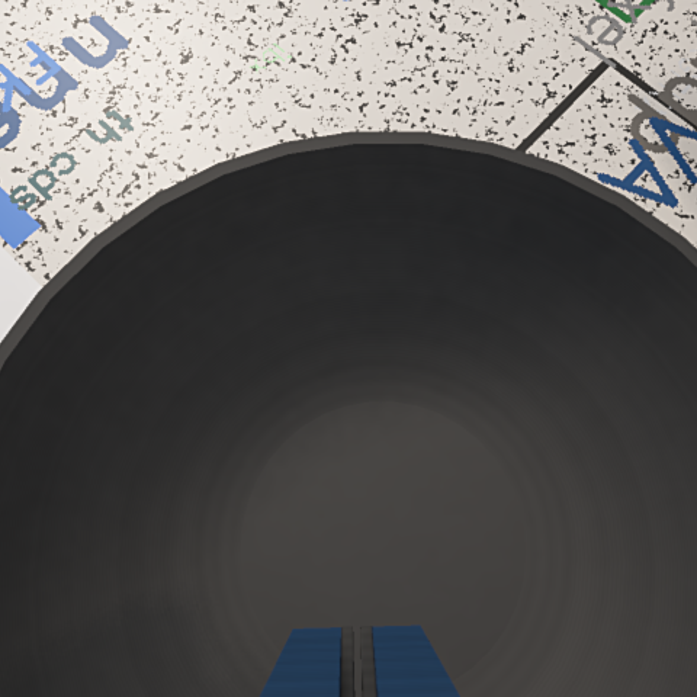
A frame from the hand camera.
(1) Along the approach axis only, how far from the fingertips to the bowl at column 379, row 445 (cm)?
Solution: Around 7.6cm forward.
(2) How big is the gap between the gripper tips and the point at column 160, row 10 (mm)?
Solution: 198mm, roughly.
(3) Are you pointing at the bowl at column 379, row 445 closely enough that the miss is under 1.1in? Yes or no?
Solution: Yes.
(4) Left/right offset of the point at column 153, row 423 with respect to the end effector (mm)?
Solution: Something like 47mm to the left.
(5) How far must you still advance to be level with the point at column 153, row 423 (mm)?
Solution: It's 65mm.
